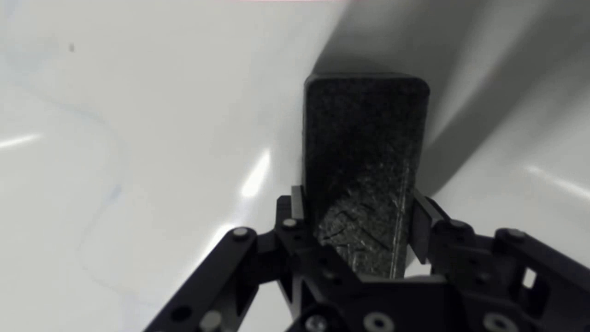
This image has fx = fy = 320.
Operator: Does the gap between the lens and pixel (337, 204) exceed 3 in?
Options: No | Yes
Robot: Yes
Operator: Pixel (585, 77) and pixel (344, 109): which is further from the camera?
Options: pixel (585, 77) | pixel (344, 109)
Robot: pixel (585, 77)
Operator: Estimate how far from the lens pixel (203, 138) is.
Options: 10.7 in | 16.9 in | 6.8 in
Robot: 6.8 in
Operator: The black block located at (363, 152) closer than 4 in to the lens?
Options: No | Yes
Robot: No
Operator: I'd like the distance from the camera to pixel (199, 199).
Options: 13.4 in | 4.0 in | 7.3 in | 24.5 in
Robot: 7.3 in
